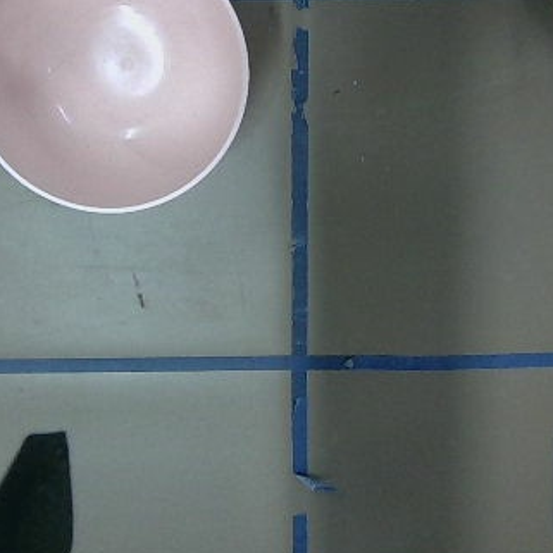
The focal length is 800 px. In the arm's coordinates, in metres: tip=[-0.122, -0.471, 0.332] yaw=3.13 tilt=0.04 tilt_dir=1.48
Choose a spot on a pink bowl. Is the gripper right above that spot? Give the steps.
Pink bowl: at (105, 59)
Where the gripper would land: (271, 171)
Gap right in the image ≈ -0.098 m
Gap up in the image ≈ 0.072 m
Image right, in the arm's axes = (cos(yaw), sin(yaw)) = (cos(3.13), sin(3.13)) = (-1.000, 0.012)
Image up, in the arm's axes = (-sin(yaw), cos(yaw)) = (-0.012, -1.000)
Move = gap right · image right + gap up · image up = -0.098 · (-1.000, 0.012) + 0.072 · (-0.012, -1.000) = (0.097, -0.073) m
New position = tip + move = (-0.122, -0.471) + (0.097, -0.073) = (-0.025, -0.544) m
Length of the move = √(0.097² + (-0.073)²) = 0.121 m
Lined up (within 0.02 m)? 0.121 ≥ 0.02, so no
